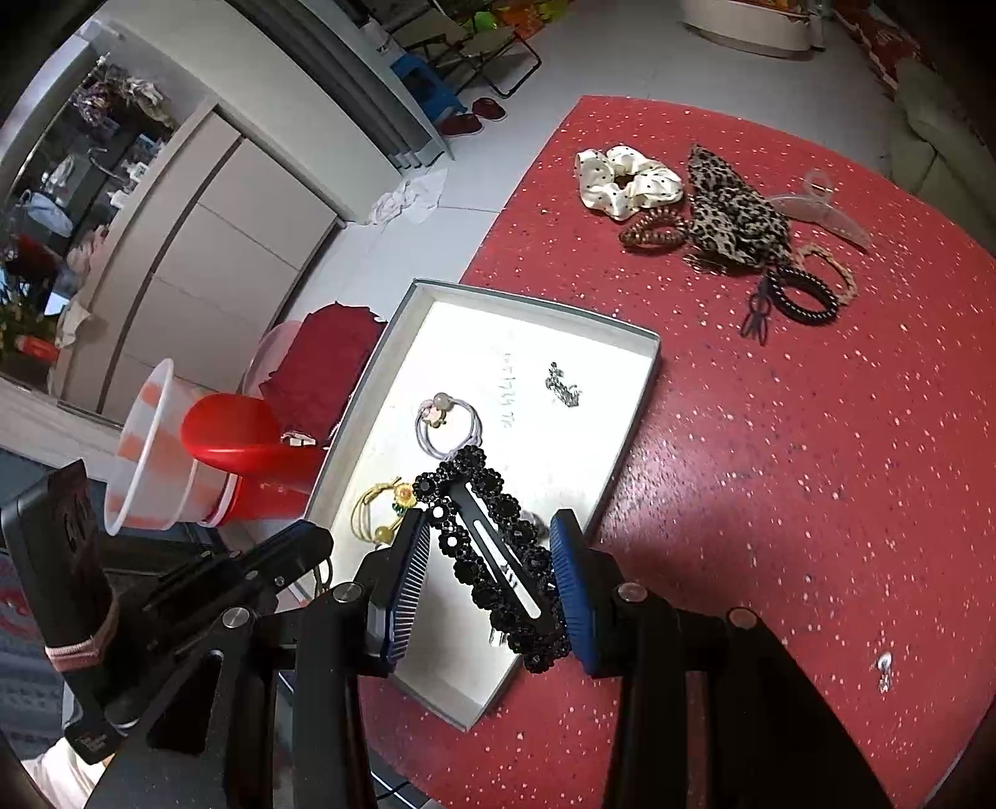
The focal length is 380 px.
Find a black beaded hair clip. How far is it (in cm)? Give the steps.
Position in the image: (523, 565)
Edge pixels: (465, 584), (537, 535)
Size in pixels = sqrt((537 - 465)^2 + (584 - 535)^2) = 87 px
Actual size ≈ 2.8 cm
Depth = focal length * actual size / size in pixels = 380 * 2.8 / 87 = 12.2 cm
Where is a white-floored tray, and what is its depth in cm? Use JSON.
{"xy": [485, 346], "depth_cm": 29.9}
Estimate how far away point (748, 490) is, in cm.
20.1
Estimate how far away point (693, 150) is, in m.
0.22
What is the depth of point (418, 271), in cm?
115.6
